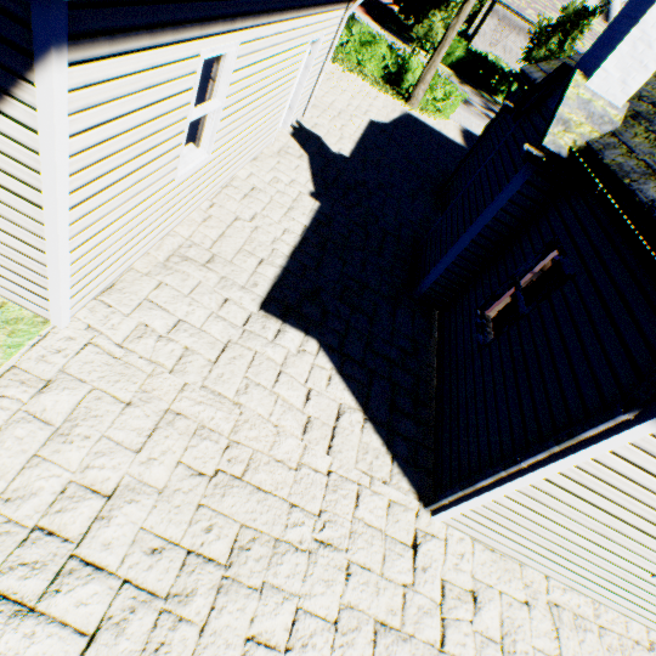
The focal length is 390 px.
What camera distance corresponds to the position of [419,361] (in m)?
6.58

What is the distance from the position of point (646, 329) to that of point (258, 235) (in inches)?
211

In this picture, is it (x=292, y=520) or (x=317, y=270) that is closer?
(x=292, y=520)

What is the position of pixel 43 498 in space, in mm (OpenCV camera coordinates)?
(-2399, 1434, 3132)

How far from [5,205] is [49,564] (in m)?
2.96

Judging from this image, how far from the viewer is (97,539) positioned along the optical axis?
314cm

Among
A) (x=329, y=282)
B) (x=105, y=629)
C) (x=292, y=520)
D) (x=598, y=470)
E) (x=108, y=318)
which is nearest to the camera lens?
(x=105, y=629)

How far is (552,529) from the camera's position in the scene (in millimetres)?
4354

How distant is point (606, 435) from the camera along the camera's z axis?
331cm

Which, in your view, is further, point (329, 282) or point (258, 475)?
point (329, 282)

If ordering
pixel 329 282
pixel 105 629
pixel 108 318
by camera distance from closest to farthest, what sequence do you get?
pixel 105 629 < pixel 108 318 < pixel 329 282

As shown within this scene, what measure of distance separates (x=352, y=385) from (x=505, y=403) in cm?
193

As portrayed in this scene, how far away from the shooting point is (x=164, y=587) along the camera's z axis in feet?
10.4

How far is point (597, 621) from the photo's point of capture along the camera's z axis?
499cm

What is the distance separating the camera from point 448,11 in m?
18.3

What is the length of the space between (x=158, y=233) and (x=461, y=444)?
495cm

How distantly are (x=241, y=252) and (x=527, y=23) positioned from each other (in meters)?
37.5

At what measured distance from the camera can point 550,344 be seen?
446 centimetres

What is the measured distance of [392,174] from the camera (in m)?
11.5

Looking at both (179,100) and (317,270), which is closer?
(179,100)

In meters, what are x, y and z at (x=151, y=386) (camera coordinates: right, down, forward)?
(-1.95, 0.65, 4.16)

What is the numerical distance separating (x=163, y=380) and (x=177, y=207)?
2729 mm

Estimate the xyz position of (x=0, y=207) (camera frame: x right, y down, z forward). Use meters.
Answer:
(-2.83, -1.05, 3.17)
